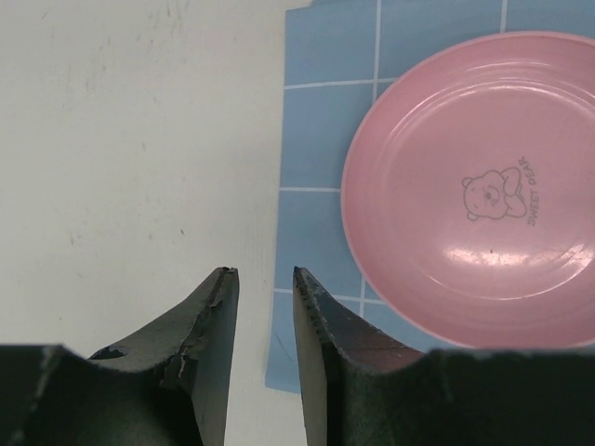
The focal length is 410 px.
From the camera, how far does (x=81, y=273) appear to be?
1.304 ft

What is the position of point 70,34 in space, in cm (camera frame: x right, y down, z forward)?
(-24.0, -19.9, 40.7)

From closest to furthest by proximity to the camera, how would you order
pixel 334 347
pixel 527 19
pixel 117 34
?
pixel 334 347
pixel 527 19
pixel 117 34

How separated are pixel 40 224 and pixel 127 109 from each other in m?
0.164

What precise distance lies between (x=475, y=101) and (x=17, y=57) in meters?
0.474

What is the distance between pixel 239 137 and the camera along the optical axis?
1.128 ft

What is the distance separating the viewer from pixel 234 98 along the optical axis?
0.346 metres

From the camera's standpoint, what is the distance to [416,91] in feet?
0.921

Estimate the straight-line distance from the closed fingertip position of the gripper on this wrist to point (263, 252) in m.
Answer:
0.187

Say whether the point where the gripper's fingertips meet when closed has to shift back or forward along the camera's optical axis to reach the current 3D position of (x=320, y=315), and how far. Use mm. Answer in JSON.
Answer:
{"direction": "back", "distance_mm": 52}

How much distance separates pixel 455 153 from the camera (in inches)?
11.04

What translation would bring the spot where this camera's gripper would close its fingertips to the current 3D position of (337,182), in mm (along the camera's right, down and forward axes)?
(43, -51, 167)

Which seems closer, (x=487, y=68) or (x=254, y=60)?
(x=487, y=68)

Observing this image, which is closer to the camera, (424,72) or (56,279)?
(424,72)

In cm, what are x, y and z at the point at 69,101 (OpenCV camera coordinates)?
(-24.0, -12.8, 40.6)

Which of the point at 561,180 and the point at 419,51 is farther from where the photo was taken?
the point at 419,51

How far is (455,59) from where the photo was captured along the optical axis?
0.884ft

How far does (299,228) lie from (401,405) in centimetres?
28.6

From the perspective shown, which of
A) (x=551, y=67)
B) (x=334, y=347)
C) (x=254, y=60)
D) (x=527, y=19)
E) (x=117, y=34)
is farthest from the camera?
(x=117, y=34)

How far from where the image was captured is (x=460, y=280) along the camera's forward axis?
0.281 meters

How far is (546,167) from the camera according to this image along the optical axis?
26.4 cm

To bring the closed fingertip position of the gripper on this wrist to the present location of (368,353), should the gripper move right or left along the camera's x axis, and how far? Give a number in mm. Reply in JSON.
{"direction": "right", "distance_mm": 26}

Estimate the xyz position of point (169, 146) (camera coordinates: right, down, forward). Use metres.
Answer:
(-0.119, -0.071, 0.366)

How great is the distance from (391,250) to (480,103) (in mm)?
113

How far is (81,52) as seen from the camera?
0.402 meters

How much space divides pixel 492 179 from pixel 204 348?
0.251 m

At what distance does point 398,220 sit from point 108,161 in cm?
28.3
